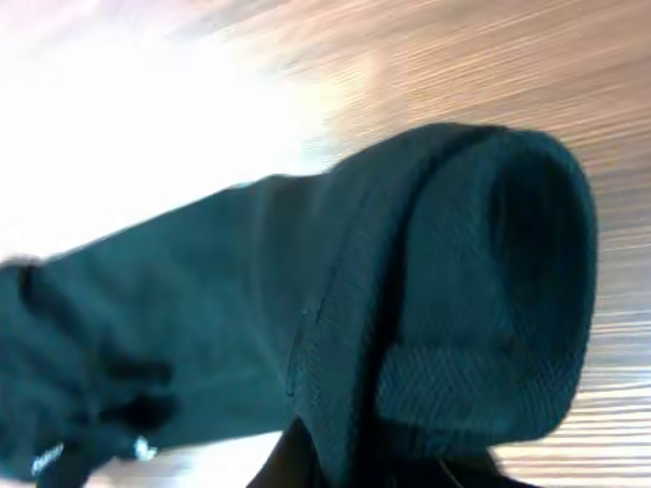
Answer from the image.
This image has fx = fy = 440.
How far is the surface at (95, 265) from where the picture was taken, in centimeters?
Depth: 35.6 centimeters.

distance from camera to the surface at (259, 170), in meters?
0.301 meters from the camera.

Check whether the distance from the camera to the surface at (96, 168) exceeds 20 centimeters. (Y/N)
Y

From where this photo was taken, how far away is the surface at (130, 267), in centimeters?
Approximately 34.2 centimeters.

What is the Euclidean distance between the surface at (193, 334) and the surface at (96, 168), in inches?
Around 6.1 inches.

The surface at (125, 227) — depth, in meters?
Maybe 0.354 meters.

